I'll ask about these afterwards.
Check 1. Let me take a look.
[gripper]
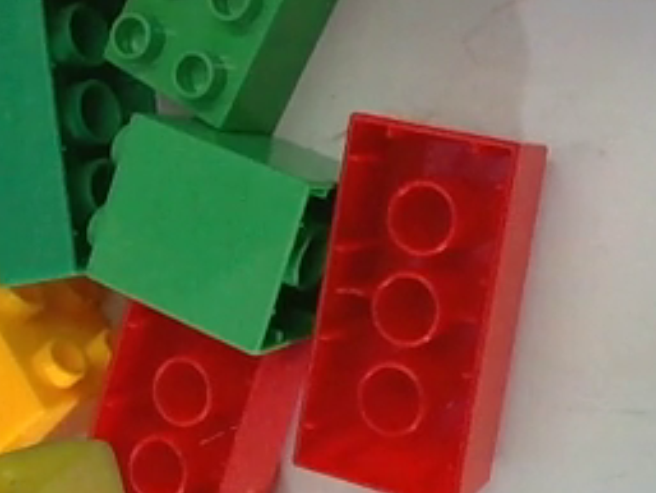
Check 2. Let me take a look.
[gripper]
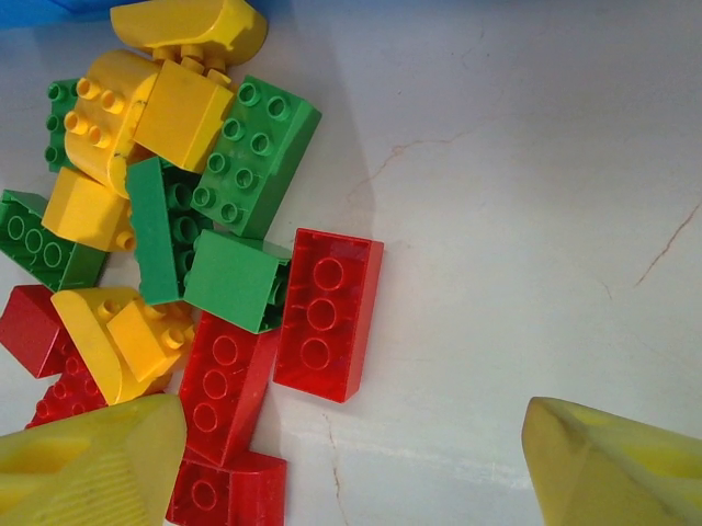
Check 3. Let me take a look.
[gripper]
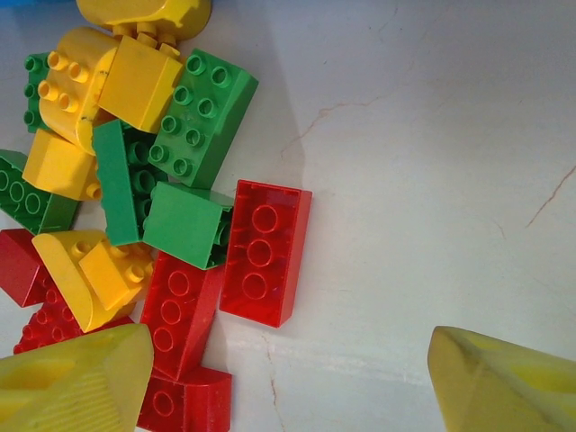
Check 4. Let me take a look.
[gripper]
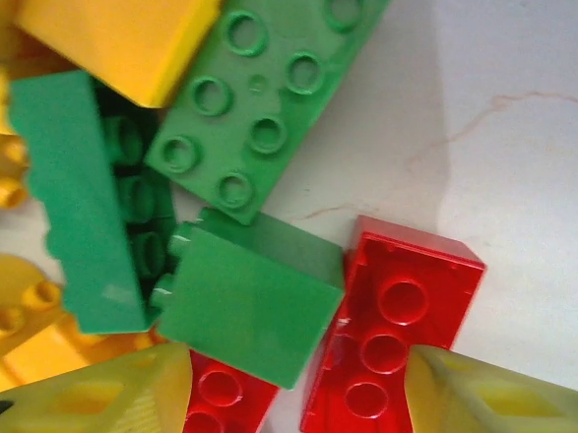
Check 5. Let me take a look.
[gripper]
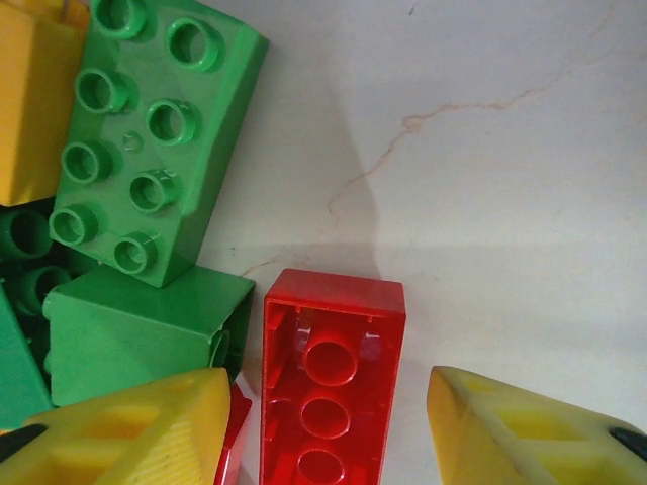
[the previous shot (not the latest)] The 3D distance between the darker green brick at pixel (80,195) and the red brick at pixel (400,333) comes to 8.7 centimeters.
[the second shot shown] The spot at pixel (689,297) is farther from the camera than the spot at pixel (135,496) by 7.1 centimeters.
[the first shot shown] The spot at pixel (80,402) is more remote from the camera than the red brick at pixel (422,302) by 3.3 centimeters.
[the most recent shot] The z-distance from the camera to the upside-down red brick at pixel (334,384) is 9.4 centimeters.
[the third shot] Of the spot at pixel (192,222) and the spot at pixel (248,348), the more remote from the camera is the spot at pixel (248,348).
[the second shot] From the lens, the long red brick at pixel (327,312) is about 17.1 centimeters away.
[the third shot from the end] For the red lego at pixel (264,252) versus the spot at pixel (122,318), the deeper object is the spot at pixel (122,318).
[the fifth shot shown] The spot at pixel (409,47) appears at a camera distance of 9.0 centimeters.
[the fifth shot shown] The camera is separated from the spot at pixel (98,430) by 6.8 centimeters.
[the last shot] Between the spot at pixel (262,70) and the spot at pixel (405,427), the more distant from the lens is the spot at pixel (405,427).
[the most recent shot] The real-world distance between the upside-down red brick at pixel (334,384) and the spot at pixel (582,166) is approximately 7.8 centimeters.
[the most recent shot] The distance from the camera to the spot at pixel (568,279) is 10.0 centimeters.
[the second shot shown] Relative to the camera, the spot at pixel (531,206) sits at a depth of 16.3 centimeters.
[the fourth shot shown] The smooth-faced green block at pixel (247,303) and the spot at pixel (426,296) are 4.5 centimeters apart.
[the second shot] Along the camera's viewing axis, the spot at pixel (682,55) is 14.6 centimeters out.
